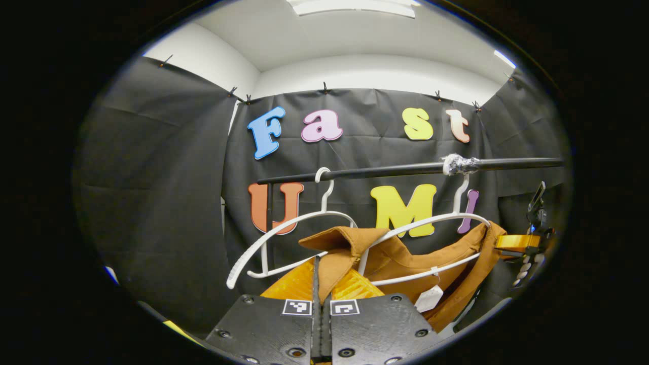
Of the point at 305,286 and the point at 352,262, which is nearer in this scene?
the point at 305,286

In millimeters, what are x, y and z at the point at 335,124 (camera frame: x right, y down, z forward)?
(54, -347, 756)

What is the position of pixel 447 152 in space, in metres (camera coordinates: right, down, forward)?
(0.640, -0.197, 0.645)

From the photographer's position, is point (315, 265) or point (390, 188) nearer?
point (315, 265)

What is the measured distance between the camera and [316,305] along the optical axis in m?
0.063

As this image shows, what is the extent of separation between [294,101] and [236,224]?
84.5cm

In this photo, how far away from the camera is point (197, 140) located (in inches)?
23.57

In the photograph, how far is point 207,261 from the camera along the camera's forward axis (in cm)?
55.8

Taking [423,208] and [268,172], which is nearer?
[423,208]

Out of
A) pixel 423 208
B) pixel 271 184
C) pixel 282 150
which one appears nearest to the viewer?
pixel 271 184

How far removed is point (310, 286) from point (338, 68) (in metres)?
1.768

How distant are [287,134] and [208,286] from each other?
1004 millimetres

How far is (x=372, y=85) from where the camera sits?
934 millimetres

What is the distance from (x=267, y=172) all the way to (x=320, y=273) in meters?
0.762

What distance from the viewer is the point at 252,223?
750 mm

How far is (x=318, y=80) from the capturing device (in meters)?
1.231

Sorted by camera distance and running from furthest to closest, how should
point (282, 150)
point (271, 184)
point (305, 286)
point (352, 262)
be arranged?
point (282, 150) > point (271, 184) > point (352, 262) > point (305, 286)

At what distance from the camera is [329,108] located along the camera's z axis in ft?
2.562

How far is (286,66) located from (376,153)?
66.18 inches

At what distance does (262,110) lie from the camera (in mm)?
825

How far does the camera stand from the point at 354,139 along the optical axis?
74.2 cm

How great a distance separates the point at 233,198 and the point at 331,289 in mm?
831

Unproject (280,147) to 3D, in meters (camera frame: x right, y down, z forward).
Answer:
(-0.222, -0.222, 0.780)
